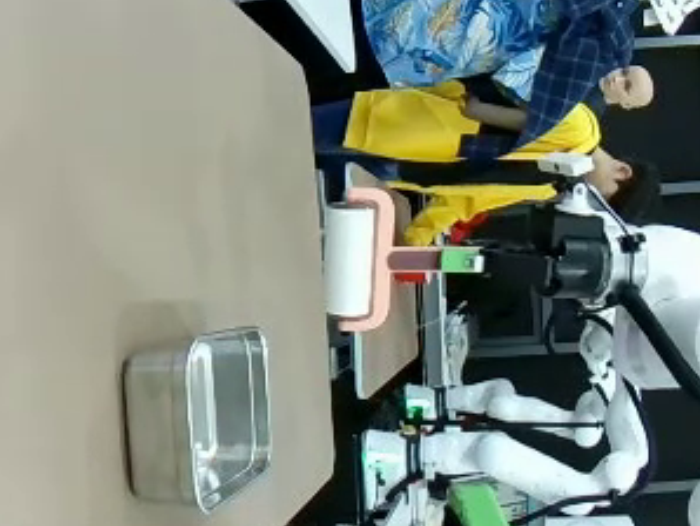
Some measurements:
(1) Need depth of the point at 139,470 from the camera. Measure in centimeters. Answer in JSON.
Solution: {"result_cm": 57}
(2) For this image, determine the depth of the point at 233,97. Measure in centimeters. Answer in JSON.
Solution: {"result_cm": 87}
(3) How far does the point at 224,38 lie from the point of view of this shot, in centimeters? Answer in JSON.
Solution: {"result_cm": 86}
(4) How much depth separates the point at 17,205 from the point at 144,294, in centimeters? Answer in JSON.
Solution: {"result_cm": 16}
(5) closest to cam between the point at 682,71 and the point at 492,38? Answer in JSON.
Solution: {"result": "point at 492,38"}
